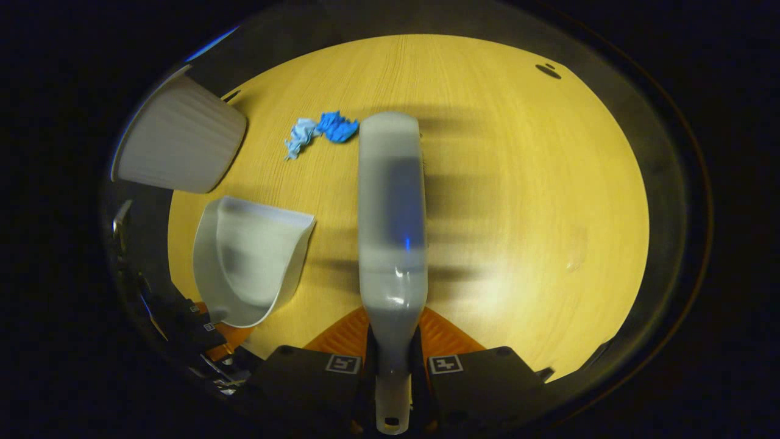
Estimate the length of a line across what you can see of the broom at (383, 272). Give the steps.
Actual span ≈ 3.6 cm
Edge pixels: (359, 274), (427, 271)
Apparent span = √((427 - 359)² + (274 - 271)²) = 68 px
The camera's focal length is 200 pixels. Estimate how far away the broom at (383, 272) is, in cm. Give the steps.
Depth = focal length · actual span / apparent span = 200 · 3.6 / 68 = 10.6 cm
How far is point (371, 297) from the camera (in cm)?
9.6
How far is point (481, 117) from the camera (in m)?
0.177
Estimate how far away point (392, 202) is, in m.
0.098
